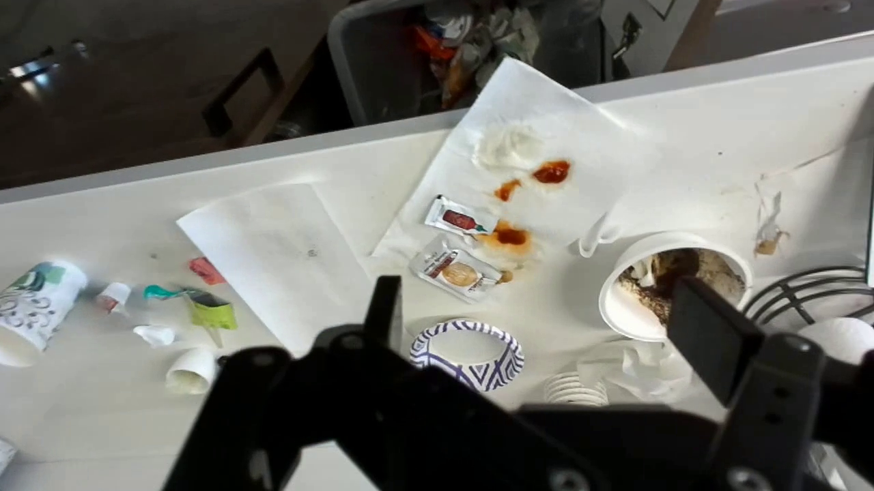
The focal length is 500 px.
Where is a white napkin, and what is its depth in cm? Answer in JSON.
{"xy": [529, 125], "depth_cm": 47.2}
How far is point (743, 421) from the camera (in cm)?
8.3
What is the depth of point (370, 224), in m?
0.57
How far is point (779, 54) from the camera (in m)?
0.44
